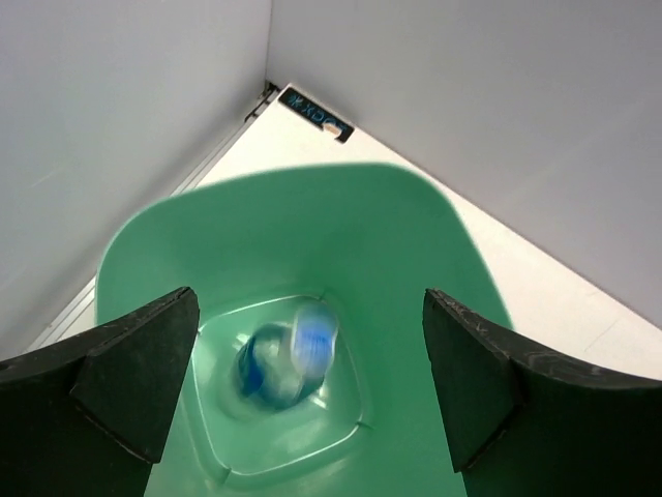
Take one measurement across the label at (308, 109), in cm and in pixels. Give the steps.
Actual size ~ 11.0 cm
Opposite edges: (282, 93), (349, 136)
Apparent size = sqrt((349 - 282)**2 + (136 - 93)**2) = 80 px
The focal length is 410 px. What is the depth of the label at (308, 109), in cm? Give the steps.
Depth = focal length * actual size / apparent size = 410 * 11.0 / 80 = 56.4 cm
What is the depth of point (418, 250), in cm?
28.5
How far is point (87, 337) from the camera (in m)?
0.095
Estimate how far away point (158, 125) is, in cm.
41.5
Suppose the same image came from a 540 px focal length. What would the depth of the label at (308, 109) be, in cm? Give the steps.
Depth = focal length * actual size / apparent size = 540 * 11.0 / 80 = 74.2 cm
